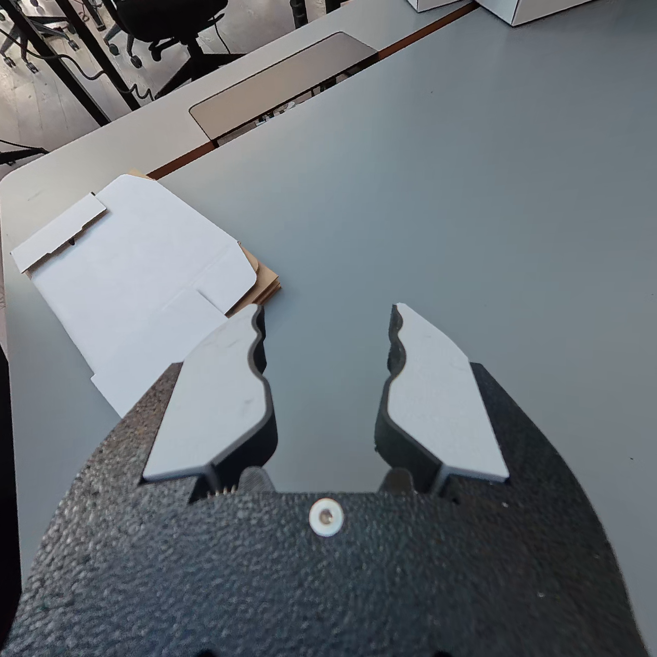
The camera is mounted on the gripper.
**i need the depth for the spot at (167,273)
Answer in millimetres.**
about 241 millimetres

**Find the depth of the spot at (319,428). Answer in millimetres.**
about 188 millimetres

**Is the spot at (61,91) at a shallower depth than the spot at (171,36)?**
nope

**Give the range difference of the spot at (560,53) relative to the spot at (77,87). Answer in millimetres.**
about -984 millimetres

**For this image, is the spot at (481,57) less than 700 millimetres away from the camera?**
yep

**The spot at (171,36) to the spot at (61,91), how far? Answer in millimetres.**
about 1559 millimetres

